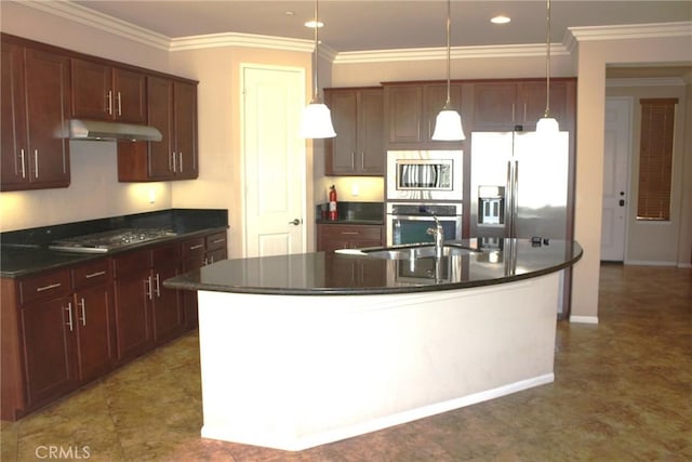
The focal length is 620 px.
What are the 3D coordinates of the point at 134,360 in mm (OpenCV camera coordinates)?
(-1583, 972, 4672)

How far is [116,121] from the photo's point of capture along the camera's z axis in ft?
15.6

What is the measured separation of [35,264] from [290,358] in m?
1.71

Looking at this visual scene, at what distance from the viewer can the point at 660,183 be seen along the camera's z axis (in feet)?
28.9

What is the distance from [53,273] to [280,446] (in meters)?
1.73

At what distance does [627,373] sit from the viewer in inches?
175

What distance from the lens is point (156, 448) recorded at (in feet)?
11.0

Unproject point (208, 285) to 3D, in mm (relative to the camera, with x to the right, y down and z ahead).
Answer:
(-693, 272, 3135)

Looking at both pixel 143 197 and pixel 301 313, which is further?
pixel 143 197

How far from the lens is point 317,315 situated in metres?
3.25

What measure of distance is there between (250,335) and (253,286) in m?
0.32

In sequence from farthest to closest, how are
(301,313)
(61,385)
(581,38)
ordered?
(581,38) → (61,385) → (301,313)

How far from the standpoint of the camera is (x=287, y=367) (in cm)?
325

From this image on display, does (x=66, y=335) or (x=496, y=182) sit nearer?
(x=66, y=335)

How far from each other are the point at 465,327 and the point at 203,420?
1.61 m

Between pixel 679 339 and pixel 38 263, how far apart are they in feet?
16.3

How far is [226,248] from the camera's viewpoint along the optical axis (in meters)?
5.90

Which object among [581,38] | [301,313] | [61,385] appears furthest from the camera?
[581,38]

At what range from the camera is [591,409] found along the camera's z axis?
382cm

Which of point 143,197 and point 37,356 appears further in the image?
point 143,197

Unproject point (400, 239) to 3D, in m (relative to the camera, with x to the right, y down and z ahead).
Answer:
(0.54, 0.08, 6.13)

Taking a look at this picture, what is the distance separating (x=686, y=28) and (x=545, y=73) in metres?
1.29

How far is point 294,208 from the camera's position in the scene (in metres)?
6.14
